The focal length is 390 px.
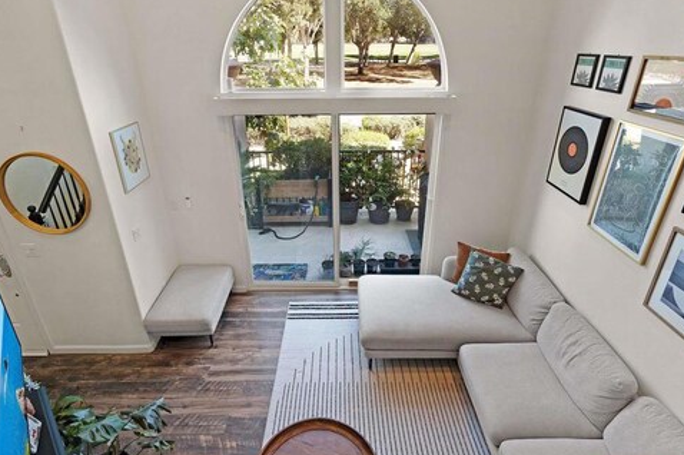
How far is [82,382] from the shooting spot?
315cm

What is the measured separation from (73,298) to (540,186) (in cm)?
405

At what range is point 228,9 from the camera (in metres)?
3.05

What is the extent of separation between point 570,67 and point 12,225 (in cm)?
437

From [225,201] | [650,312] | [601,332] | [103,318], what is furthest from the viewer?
[225,201]

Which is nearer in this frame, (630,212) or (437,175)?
(630,212)

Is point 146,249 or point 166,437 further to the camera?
point 146,249

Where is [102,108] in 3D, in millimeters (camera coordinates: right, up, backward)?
(-1712, 860, -2697)

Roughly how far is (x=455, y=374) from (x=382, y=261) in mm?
1505

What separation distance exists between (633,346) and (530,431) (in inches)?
31.5

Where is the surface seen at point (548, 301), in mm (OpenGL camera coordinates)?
(1588, -555, -3056)

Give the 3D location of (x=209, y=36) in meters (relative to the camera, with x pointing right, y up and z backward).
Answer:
(-1.11, 1.61, -3.13)

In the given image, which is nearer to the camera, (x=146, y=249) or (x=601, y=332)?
(x=601, y=332)

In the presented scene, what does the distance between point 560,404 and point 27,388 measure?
120 inches

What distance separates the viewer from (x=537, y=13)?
3092 mm

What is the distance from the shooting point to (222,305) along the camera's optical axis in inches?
147

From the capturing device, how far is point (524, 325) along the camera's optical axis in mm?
3170

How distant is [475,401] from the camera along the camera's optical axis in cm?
269

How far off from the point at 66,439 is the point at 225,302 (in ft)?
6.38

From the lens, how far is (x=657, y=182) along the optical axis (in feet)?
7.19

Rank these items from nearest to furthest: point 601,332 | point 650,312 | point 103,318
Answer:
1. point 650,312
2. point 601,332
3. point 103,318

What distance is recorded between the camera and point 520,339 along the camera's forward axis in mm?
3089

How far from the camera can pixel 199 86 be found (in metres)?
3.32
